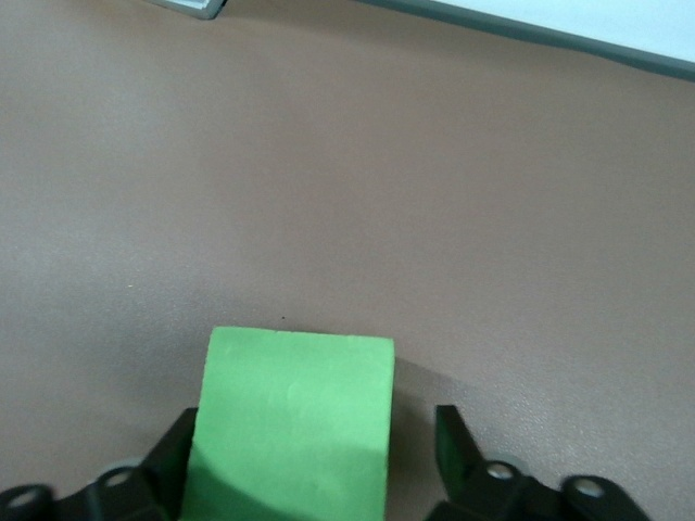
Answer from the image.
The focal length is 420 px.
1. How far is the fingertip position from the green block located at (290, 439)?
approx. 40 millimeters
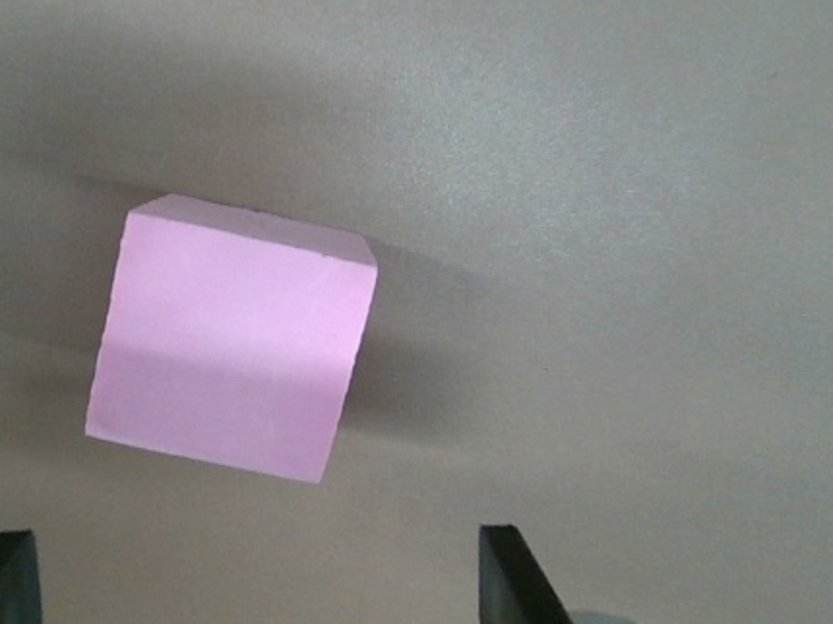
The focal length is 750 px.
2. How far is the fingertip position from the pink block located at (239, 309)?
approx. 54 millimeters
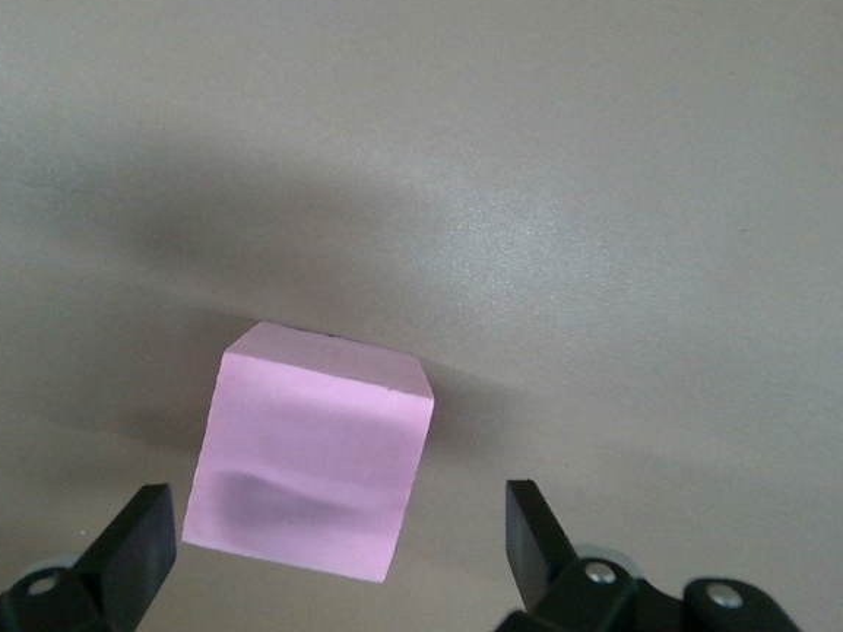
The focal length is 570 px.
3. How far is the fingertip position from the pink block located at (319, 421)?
approx. 21 millimeters
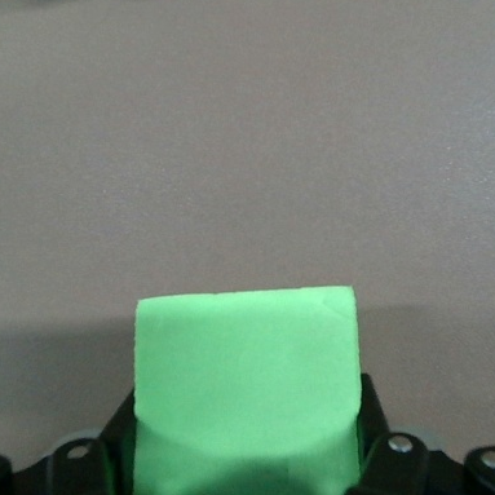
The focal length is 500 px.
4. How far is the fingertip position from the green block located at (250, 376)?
approx. 42 millimeters
